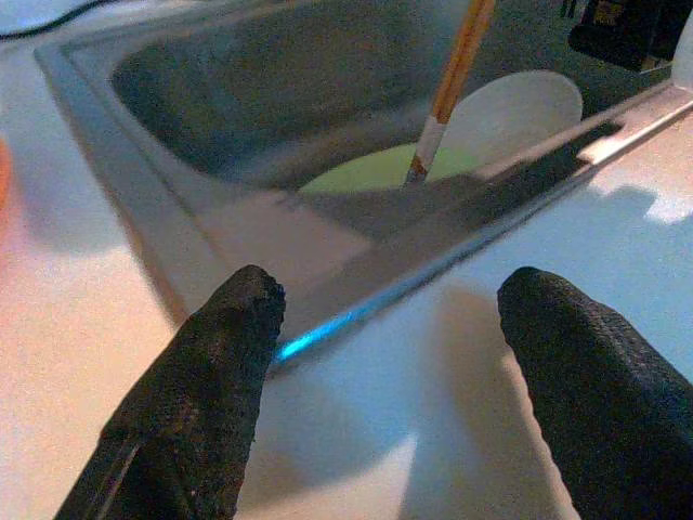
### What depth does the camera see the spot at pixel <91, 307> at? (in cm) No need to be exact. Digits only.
14

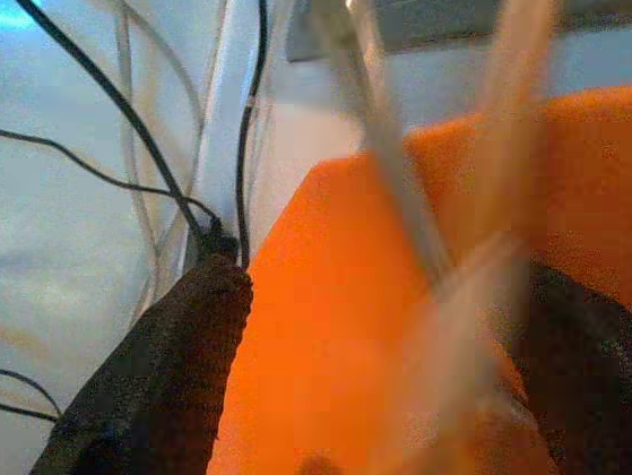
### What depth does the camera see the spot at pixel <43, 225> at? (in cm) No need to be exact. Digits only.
37

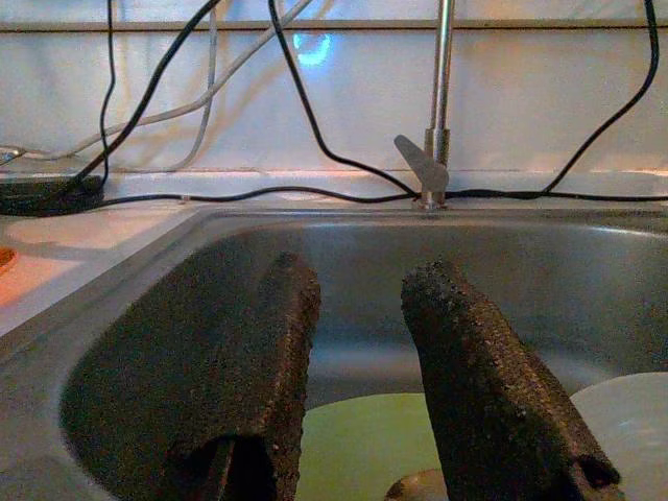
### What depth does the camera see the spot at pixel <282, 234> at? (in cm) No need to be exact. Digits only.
44

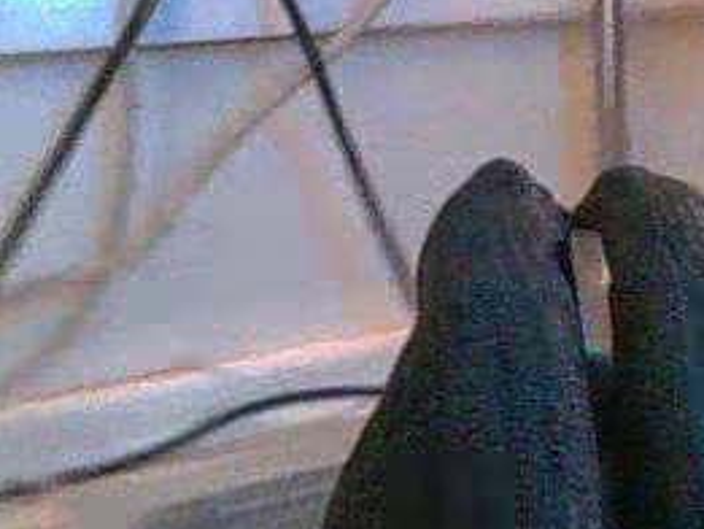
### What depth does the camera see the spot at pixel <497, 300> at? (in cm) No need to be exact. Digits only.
7

